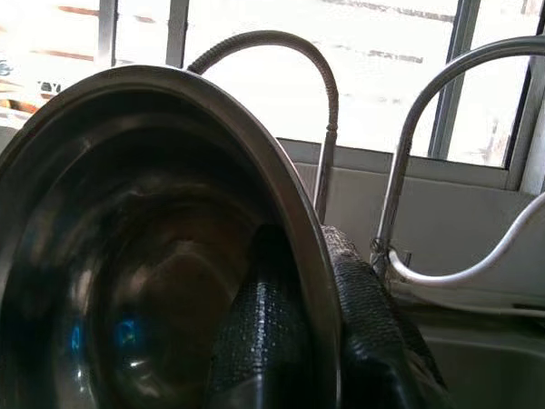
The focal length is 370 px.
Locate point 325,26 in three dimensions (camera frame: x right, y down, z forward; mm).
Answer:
(85, -284, 591)

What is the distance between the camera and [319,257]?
2.46 inches

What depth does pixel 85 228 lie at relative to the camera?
13.8 centimetres

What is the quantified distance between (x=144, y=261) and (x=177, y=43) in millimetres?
512

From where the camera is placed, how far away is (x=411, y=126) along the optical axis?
34.2cm

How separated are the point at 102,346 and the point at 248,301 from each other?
106mm

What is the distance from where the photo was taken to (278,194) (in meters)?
0.065

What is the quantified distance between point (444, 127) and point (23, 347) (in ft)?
1.986

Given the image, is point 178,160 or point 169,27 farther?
point 169,27

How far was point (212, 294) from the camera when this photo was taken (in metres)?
0.128

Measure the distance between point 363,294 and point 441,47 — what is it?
626 millimetres

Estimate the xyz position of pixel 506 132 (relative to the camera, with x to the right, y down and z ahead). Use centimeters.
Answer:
(36.6, -11.3, 58.0)

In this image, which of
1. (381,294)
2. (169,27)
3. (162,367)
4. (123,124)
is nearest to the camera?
(381,294)

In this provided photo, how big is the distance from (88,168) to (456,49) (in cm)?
60.6

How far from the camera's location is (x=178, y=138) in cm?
11.3

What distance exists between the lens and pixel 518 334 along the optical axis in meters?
0.504

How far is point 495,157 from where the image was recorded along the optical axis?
1.922 ft

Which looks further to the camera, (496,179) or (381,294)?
(496,179)

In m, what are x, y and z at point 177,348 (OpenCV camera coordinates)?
(-0.034, 0.052, 0.132)

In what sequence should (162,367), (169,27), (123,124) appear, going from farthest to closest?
1. (169,27)
2. (162,367)
3. (123,124)

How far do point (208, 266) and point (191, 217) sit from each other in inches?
0.73

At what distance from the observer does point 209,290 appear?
129mm

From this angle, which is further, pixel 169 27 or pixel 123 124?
pixel 169 27
